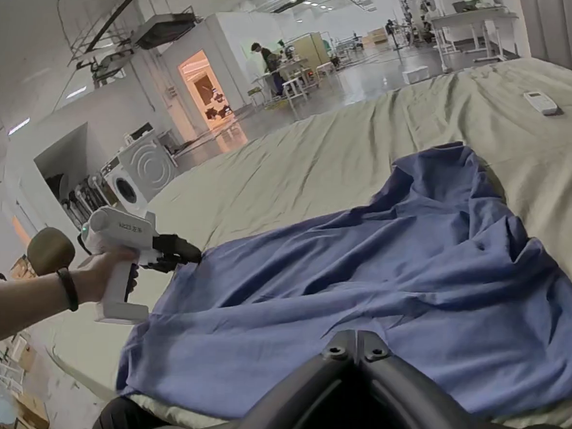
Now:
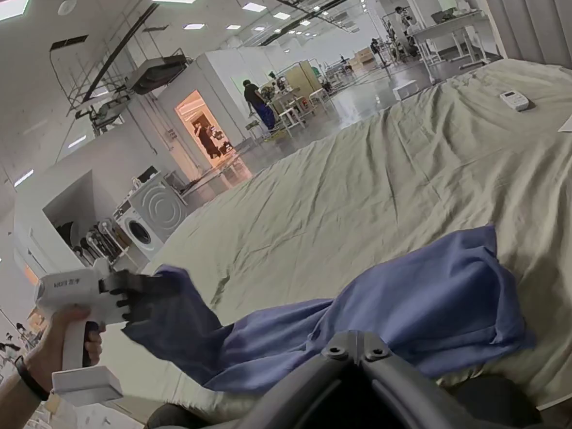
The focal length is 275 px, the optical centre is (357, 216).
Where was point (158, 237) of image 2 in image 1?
[144, 196]
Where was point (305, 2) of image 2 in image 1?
out of view
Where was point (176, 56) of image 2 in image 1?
[185, 14]
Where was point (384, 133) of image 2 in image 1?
[390, 116]
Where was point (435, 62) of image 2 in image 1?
[448, 52]
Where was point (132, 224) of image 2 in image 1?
[119, 181]
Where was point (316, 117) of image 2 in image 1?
[320, 91]
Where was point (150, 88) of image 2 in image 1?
[155, 44]
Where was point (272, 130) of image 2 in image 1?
[273, 99]
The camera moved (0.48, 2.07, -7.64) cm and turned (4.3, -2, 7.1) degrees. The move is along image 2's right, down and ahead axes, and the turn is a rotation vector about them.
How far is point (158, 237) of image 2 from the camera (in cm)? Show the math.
Match in image 1: (144, 196)
Lens distortion: too large to triangulate
Depth by eye ≈ 238.5 cm
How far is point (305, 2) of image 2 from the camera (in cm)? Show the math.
Match in image 1: out of view, so can't triangulate
Depth by eye ≈ 596.5 cm
